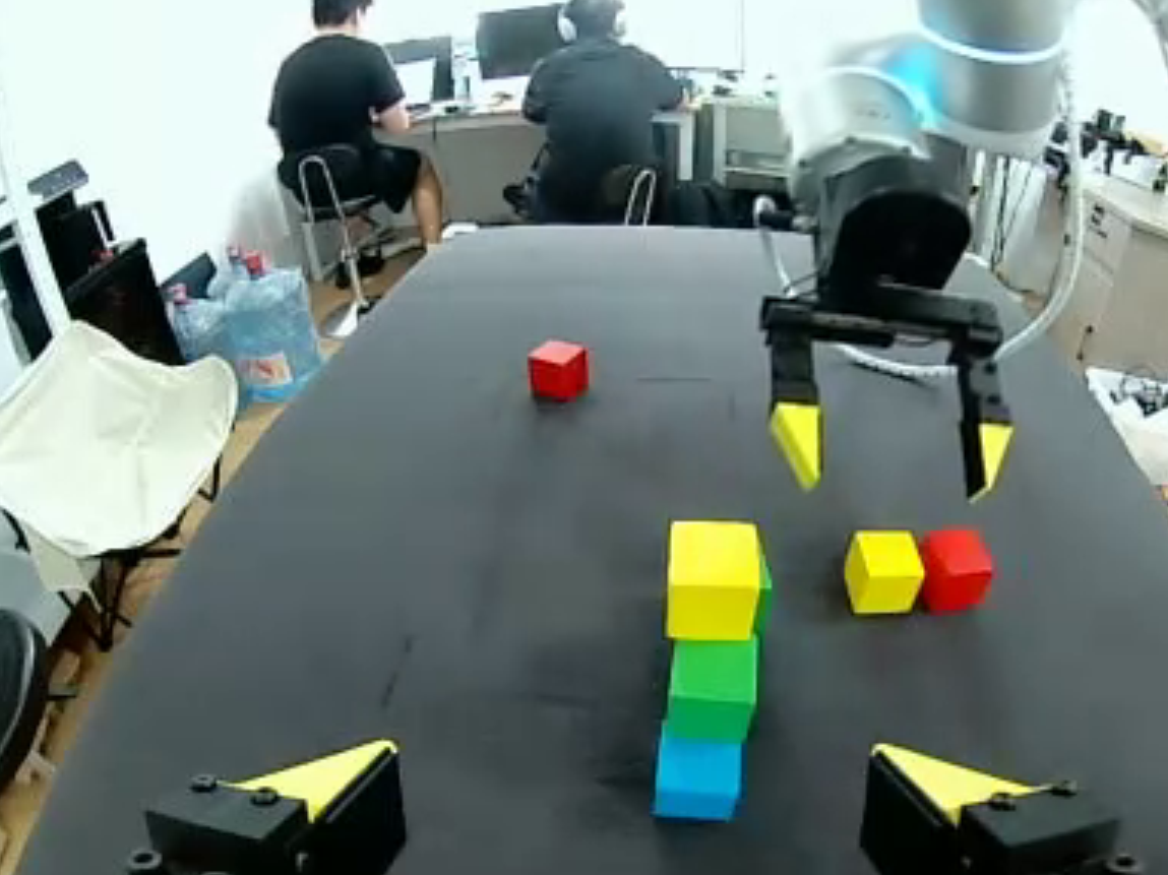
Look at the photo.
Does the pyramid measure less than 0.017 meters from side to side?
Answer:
nope
